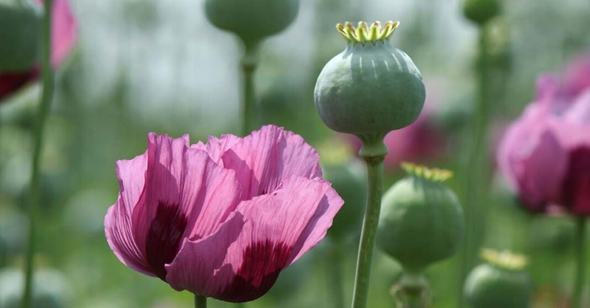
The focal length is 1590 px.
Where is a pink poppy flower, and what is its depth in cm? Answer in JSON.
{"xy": [221, 211], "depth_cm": 62.7}
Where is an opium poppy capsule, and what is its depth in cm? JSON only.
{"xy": [369, 84], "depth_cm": 61.3}
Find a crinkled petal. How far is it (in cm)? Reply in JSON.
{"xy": [257, 242], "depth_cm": 62.4}
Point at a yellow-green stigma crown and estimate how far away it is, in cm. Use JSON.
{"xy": [367, 31], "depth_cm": 62.8}
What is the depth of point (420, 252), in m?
0.75
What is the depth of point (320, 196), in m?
0.61
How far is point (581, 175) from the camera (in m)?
0.92
